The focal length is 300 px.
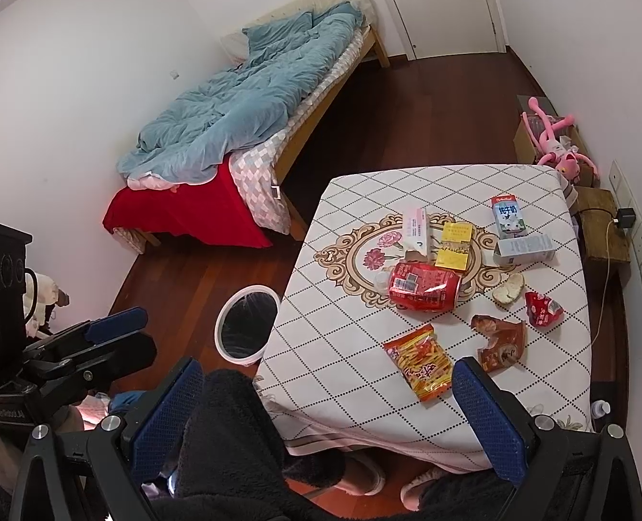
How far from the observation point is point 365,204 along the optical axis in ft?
2.127

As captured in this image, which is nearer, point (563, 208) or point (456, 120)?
point (563, 208)

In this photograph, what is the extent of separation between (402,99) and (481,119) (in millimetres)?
611

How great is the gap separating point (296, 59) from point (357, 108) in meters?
0.571

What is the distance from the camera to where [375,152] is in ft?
4.861

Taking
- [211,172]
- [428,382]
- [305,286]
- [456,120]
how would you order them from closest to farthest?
1. [428,382]
2. [305,286]
3. [211,172]
4. [456,120]

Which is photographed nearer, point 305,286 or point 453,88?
point 305,286

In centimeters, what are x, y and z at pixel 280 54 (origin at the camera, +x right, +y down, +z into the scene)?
(-32.5, -162.9, 191.2)

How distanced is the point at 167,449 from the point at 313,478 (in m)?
0.593

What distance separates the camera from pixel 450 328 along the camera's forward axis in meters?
0.415

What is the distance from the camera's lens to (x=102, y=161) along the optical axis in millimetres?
1604

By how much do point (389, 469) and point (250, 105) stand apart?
49.46 inches

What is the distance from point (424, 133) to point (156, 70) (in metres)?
2.213

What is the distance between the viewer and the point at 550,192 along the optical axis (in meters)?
0.452

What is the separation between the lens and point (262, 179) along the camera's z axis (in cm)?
97.7

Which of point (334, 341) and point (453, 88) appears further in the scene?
point (453, 88)

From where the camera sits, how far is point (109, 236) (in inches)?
67.78

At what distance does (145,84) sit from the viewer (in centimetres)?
179.1

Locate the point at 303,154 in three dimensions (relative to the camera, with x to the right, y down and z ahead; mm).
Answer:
(-112, -658, 1763)

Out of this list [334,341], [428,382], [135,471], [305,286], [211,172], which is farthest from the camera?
[211,172]

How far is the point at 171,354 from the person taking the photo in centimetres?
128.3

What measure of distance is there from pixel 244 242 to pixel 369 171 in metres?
0.691

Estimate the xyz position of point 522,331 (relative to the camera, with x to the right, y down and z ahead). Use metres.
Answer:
(0.287, 0.099, 0.343)
